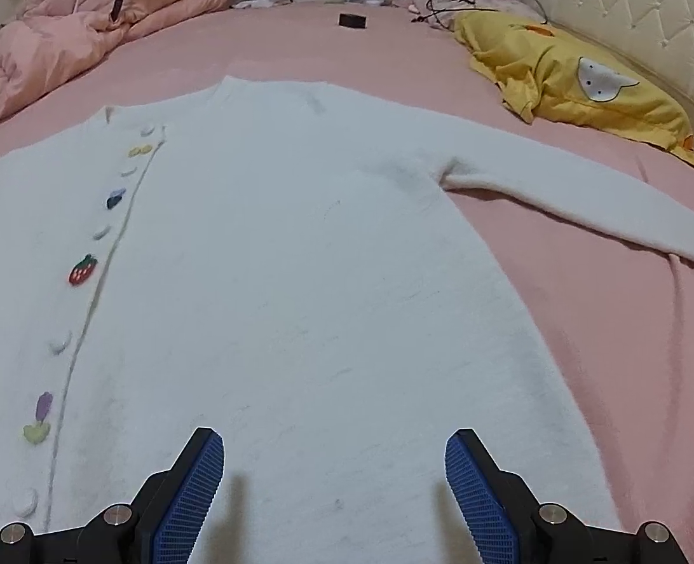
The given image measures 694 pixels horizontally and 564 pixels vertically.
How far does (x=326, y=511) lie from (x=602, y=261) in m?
0.262

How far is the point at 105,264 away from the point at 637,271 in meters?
0.385

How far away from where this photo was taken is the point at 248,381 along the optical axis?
163 mm

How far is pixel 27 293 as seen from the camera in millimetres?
192

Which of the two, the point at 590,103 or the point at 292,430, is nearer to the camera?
the point at 292,430

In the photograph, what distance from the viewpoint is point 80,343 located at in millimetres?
167

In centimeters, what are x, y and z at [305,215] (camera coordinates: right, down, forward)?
(-2.6, -4.2, 24.7)

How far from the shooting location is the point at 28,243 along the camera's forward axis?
0.226 metres

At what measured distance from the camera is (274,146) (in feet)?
1.032

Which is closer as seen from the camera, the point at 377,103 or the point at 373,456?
the point at 373,456

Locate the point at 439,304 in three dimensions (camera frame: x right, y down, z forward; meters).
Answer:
(0.047, 0.011, 0.196)

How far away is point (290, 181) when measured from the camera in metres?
0.276

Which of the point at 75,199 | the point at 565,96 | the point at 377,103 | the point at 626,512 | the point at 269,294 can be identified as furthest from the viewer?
the point at 565,96

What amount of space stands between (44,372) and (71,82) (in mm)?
733

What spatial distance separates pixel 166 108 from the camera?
39.4 centimetres

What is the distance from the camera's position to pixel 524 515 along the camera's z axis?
67 mm

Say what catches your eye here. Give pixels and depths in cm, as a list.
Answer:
- white cardigan (284, 290): 20.1 cm
- pink bed (621, 302): 22.7 cm

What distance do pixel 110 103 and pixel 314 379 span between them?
1.708 ft
